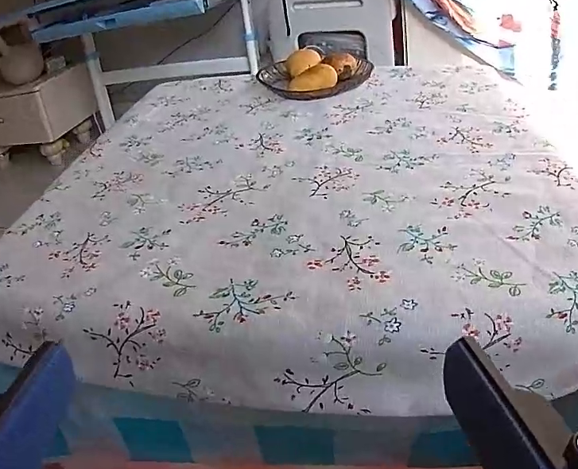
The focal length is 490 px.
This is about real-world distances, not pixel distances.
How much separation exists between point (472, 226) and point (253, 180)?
0.185 meters

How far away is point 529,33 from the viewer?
1090 mm

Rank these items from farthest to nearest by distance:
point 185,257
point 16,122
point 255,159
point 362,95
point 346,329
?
1. point 16,122
2. point 362,95
3. point 255,159
4. point 185,257
5. point 346,329

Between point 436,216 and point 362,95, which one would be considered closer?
point 436,216

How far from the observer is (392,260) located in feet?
0.961

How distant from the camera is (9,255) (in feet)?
1.116

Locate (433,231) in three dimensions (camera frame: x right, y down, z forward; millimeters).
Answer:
(95, -1, 313)

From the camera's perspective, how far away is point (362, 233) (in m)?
0.324

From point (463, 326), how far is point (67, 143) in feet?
5.730

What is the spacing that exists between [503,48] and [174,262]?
1151mm

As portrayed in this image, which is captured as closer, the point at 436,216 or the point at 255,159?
the point at 436,216

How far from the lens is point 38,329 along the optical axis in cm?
28.2

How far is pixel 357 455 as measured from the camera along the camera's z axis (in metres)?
0.320

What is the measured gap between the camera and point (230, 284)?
29.2 centimetres

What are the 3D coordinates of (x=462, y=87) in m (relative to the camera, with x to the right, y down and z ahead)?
(0.211, -0.175, 0.544)

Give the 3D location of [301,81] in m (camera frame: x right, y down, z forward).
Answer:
(0.016, -0.180, 0.556)

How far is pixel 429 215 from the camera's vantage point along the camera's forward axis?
0.332 meters

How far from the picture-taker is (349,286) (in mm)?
277

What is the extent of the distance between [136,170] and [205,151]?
7.0 cm

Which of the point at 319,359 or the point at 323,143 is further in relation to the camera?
the point at 323,143

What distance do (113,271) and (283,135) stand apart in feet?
0.779

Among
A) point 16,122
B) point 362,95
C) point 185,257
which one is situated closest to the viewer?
point 185,257

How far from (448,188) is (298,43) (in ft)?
3.563
